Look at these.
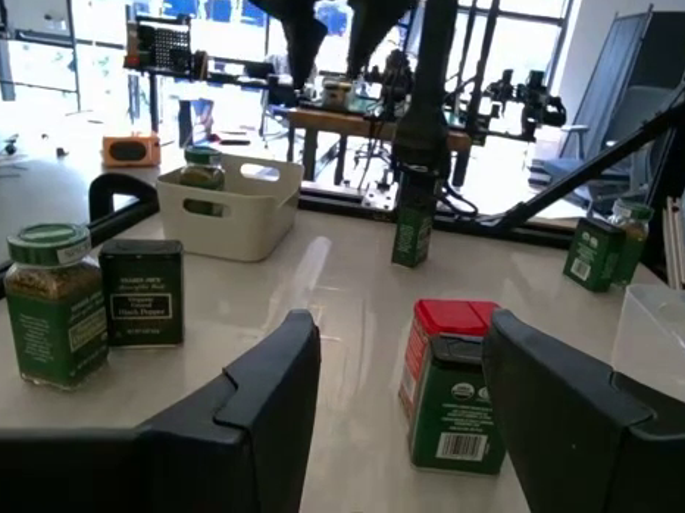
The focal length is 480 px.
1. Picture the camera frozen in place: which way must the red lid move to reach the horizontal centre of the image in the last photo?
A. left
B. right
A.
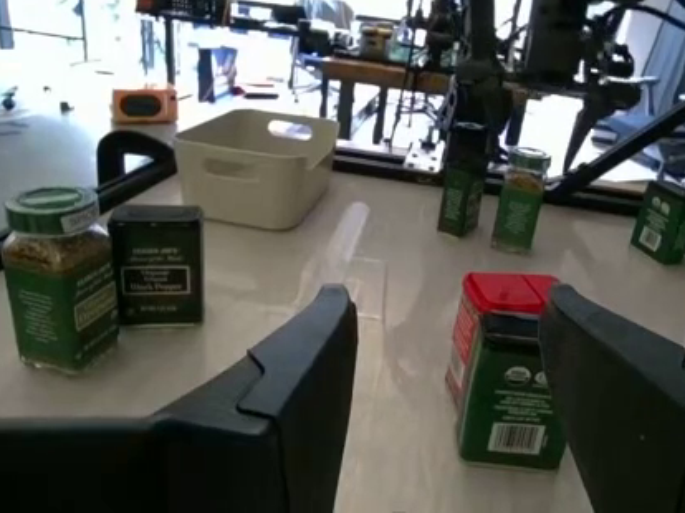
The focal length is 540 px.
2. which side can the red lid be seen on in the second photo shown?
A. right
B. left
A.
